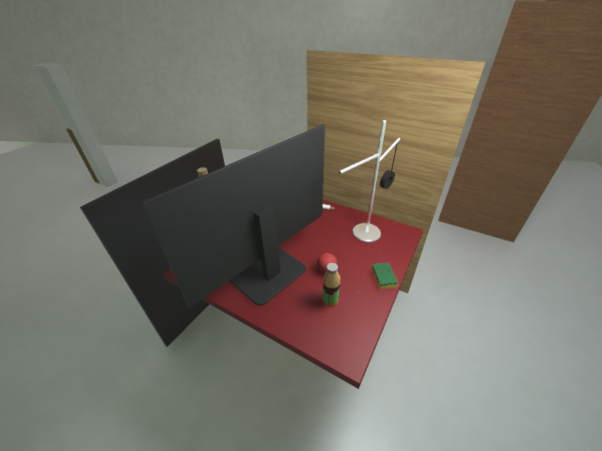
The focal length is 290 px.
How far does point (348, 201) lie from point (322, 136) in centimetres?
87.1

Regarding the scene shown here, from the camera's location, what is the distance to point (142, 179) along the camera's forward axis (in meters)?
1.19

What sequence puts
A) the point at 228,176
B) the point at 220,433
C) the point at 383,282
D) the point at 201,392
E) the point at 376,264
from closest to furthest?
the point at 228,176 < the point at 383,282 < the point at 376,264 < the point at 220,433 < the point at 201,392

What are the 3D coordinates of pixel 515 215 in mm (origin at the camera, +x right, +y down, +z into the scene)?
(1564, -72, 2109)

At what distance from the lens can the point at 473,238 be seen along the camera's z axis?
2277 millimetres

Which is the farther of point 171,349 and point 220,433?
point 171,349

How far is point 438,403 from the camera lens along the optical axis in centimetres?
137.9

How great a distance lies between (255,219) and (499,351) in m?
1.59

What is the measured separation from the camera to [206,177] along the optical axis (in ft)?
2.09

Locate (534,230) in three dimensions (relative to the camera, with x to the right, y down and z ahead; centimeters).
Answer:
(188.0, 4.2, 233.1)

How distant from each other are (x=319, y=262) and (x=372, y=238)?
0.26 m

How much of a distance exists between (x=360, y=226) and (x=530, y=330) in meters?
1.33

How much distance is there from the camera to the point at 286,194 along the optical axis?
0.87 m

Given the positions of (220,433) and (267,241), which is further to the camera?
(220,433)

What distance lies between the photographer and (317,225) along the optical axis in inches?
46.82

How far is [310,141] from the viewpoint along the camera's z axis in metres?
0.85

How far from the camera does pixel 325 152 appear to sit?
1602 millimetres
